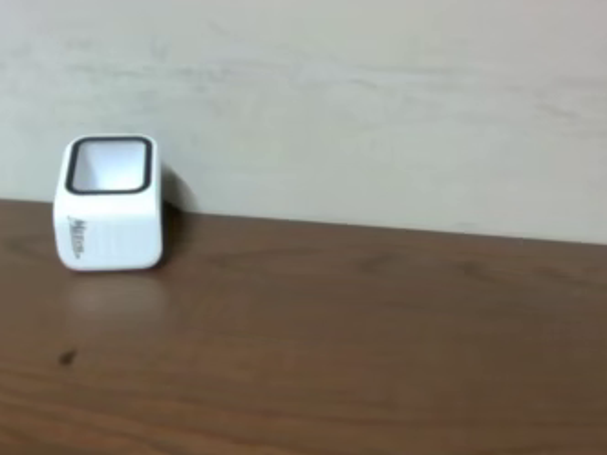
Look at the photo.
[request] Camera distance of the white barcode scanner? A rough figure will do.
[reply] approximately 49 centimetres
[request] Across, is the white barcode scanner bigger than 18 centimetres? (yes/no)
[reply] no
